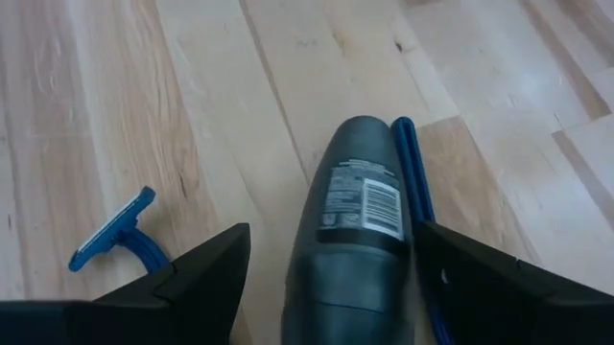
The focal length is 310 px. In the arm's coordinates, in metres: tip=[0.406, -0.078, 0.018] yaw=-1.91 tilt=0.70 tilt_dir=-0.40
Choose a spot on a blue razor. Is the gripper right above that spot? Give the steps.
Blue razor: pixel (118, 233)
Spot straight below the gripper: (337, 229)
Gap right in the picture ≈ -0.083 m
Gap up in the picture ≈ 0.000 m
Picture right, in the arm's axes = (cos(yaw), sin(yaw)) = (cos(-1.91), sin(-1.91)) = (-0.333, -0.943)
Picture up, in the arm's axes = (-sin(yaw), cos(yaw)) = (0.943, -0.333)
Move = gap right * picture right + gap up * picture up = -0.083 * (-0.333, -0.943) + 0.000 * (0.943, -0.333) = (0.028, 0.078) m
Goal = tip + move = (0.406, -0.078) + (0.028, 0.078) = (0.434, 0.000) m
Length of the move = sqrt(0.028^2 + 0.078^2) = 0.083 m
Lined up (within 0.02 m)? 0.083 >= 0.02, so no
